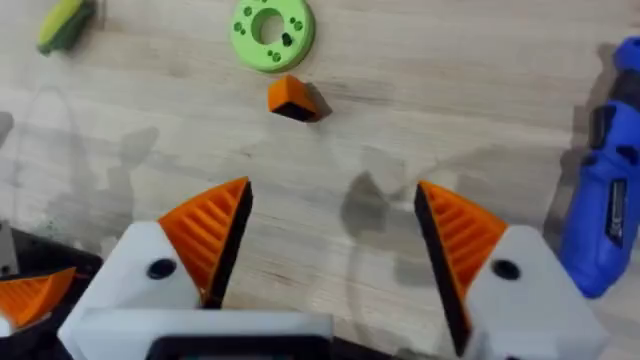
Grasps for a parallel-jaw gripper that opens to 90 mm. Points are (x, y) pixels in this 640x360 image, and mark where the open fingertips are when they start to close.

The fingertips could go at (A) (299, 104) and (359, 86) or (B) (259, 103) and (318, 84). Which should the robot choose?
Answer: B

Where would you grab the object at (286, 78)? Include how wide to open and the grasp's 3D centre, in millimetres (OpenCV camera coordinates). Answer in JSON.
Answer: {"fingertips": [[274, 70], [304, 126]], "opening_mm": 59, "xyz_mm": [-32, -69, 330]}

